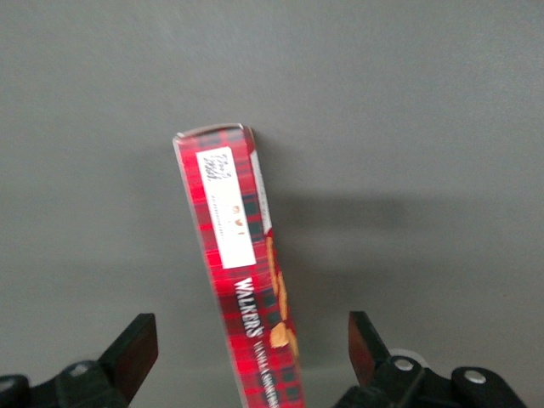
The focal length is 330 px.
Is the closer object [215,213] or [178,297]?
[215,213]

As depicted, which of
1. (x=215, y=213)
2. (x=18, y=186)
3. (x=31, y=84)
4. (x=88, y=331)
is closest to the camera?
(x=215, y=213)

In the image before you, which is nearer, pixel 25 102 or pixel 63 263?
pixel 25 102

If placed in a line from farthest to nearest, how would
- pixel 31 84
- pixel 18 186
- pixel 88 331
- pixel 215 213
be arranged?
pixel 88 331 → pixel 18 186 → pixel 31 84 → pixel 215 213

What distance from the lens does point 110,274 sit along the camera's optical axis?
0.32 m

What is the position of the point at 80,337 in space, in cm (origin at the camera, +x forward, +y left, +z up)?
(33.5, 19.9, -13.2)

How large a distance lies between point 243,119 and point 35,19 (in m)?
0.18

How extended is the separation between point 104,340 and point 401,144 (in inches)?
13.65

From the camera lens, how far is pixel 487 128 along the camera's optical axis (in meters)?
0.28

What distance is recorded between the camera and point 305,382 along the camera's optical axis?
34.6 cm

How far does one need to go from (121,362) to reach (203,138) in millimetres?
116

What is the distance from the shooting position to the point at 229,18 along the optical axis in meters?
0.26

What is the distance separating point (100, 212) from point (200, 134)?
173 millimetres

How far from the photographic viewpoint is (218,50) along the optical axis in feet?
0.88

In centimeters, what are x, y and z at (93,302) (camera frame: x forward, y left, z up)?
(32.5, 18.0, -9.3)

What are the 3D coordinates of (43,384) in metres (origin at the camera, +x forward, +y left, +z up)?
(0.106, 0.074, -0.057)

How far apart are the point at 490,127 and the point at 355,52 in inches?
5.24

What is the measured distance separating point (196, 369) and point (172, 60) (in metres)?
0.30

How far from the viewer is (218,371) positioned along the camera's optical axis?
0.34m

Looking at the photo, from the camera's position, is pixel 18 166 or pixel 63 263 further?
pixel 63 263

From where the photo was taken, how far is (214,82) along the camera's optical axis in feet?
0.90

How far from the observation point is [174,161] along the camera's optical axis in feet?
0.95

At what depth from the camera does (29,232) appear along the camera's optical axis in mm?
307
